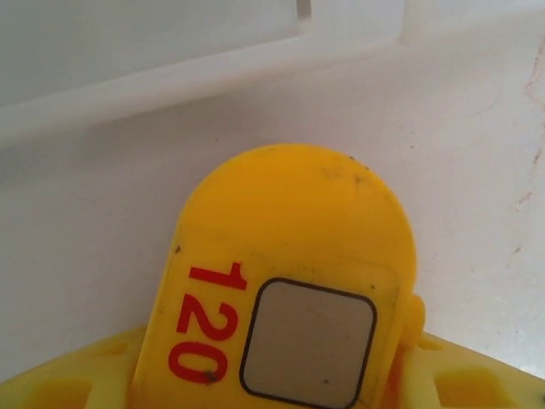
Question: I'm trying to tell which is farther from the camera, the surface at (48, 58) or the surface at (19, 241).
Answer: the surface at (19, 241)

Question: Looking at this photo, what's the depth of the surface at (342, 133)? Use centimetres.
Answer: around 10.2 cm

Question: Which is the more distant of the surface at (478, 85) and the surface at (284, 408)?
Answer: the surface at (478, 85)

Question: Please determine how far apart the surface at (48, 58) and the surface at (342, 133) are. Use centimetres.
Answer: around 6.3 cm

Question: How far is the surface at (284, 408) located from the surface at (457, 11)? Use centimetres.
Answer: around 6.8 cm

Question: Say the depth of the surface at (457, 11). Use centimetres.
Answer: around 7.0 cm

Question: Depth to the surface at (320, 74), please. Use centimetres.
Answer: around 10.2 cm

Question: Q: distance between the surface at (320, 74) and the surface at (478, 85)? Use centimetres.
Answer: around 3.7 cm

